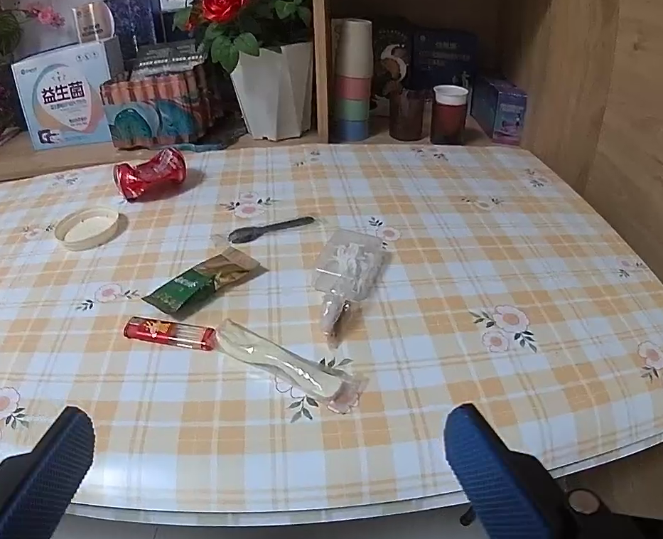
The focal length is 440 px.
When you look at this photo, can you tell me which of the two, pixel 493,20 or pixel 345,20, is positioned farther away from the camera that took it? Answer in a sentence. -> Pixel 493,20 is the more distant one.
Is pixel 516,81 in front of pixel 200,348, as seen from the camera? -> No.
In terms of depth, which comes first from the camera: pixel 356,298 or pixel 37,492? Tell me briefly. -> pixel 37,492
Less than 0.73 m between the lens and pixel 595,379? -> Yes.
